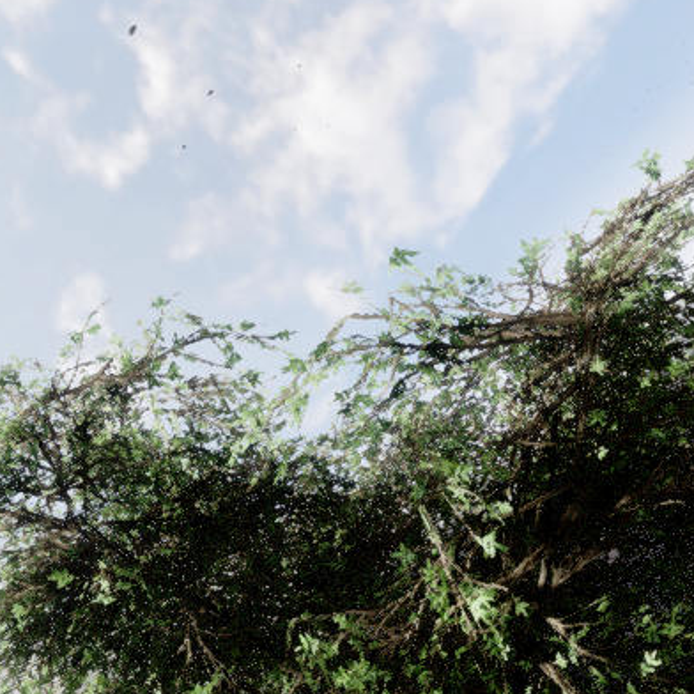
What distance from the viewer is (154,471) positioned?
4.11 metres

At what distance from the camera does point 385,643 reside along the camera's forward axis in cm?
354

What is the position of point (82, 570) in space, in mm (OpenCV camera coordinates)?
(-1927, 1601, 4049)

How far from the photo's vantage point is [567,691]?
2985 mm

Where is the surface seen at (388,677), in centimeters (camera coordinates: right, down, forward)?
(22, 185, 335)

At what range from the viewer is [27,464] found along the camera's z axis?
348 cm

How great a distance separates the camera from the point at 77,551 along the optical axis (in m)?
3.87

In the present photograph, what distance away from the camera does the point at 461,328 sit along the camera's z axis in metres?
2.95

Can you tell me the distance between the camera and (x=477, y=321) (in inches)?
123

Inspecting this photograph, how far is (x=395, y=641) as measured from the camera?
11.6 ft

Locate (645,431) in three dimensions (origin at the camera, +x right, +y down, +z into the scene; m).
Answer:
(1.67, 0.46, 3.39)

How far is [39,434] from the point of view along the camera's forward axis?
141 inches
